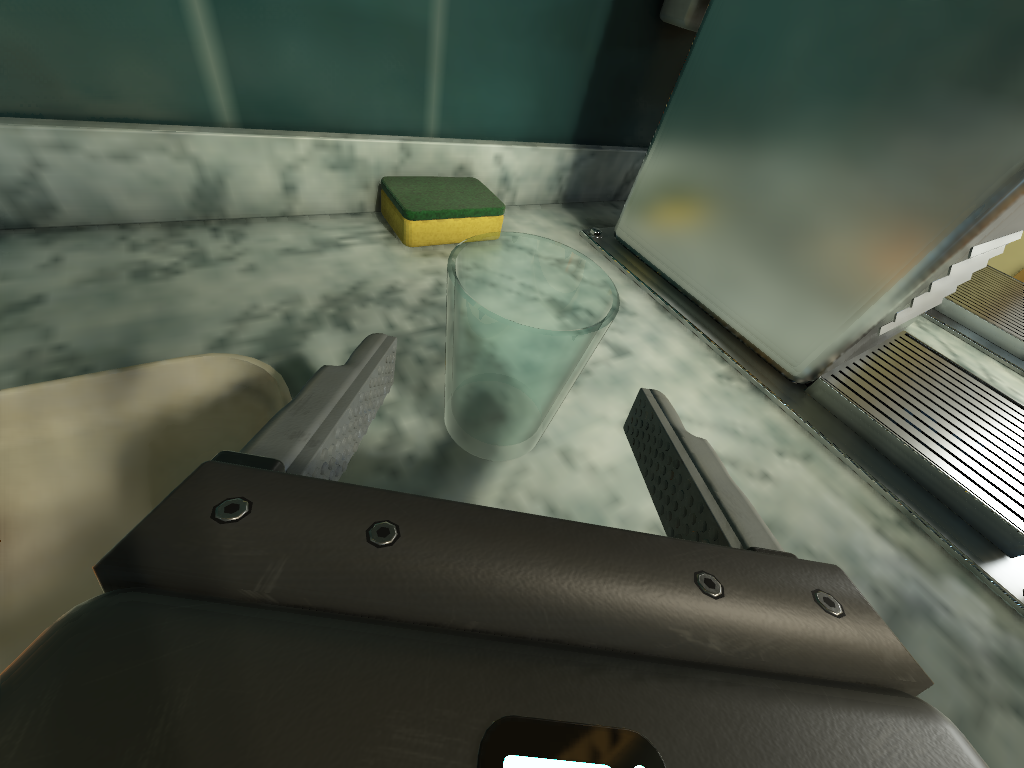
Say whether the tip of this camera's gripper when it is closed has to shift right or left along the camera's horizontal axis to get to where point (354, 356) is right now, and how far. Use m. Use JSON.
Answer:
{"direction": "left", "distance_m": 0.052}

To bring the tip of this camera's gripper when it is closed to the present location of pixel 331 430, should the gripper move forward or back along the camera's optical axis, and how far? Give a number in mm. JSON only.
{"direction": "back", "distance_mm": 60}

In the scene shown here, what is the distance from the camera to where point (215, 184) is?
28.3cm

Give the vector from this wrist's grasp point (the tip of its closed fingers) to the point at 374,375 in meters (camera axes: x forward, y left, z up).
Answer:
(-0.032, 0.044, 0.003)

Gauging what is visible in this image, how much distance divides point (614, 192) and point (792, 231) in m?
0.27

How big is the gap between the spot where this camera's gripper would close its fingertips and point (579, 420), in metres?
0.10

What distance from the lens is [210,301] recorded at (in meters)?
0.24

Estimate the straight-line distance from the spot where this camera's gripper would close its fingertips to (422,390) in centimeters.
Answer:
9.6

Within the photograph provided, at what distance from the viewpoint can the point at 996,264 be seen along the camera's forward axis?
1.49m

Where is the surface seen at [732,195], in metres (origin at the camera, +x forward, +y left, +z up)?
(0.299, -0.167, 0.143)

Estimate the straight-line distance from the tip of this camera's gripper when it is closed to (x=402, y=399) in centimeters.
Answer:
9.6

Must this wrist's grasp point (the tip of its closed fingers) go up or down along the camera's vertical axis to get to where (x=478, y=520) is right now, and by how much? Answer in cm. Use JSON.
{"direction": "down", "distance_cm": 2.1}

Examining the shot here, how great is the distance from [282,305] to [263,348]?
0.132 feet

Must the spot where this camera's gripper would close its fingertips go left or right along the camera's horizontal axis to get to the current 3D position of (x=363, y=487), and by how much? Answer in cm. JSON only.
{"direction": "left", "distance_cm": 2.6}

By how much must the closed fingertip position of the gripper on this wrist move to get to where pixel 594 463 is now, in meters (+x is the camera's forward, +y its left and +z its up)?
(0.070, -0.045, -0.045)

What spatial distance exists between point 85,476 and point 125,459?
0.042ft

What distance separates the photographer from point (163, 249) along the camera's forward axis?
0.870ft

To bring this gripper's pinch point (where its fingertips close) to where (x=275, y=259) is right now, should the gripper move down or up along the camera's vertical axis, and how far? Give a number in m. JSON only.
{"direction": "up", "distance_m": 0.090}

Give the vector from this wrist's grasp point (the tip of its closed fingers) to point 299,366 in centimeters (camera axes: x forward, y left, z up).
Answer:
(7.1, 12.3, 1.0)

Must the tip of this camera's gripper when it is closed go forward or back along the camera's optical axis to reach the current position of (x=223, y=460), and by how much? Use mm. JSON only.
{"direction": "back", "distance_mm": 80}
